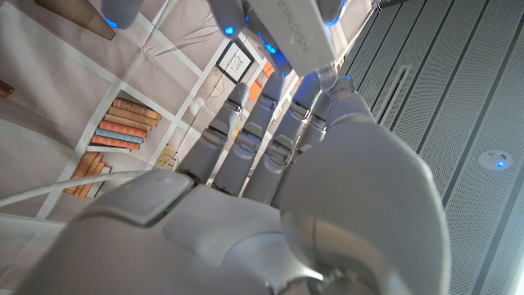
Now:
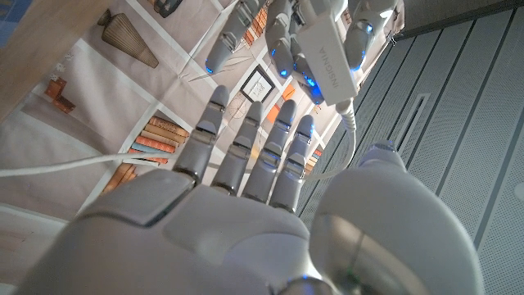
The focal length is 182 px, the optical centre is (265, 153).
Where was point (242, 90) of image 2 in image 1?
[218, 65]
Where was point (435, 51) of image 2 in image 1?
[420, 19]
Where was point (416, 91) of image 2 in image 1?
[399, 62]
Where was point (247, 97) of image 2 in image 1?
[224, 72]
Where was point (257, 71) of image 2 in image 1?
[234, 43]
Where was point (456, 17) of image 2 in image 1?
out of view
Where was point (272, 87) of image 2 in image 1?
[251, 61]
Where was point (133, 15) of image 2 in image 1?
out of view
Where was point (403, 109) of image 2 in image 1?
[385, 81]
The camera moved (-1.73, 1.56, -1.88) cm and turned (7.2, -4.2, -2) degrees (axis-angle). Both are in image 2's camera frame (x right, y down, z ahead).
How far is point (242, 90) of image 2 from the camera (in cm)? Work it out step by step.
Same point in image 1: (218, 65)
Lens distortion: small, but non-square pixels can throw off triangulation
Estimated depth ≈ 62.8 cm
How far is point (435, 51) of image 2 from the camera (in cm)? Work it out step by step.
Same point in image 1: (420, 19)
Lens distortion: small, but non-square pixels can throw off triangulation
Estimated depth ≈ 155.2 cm
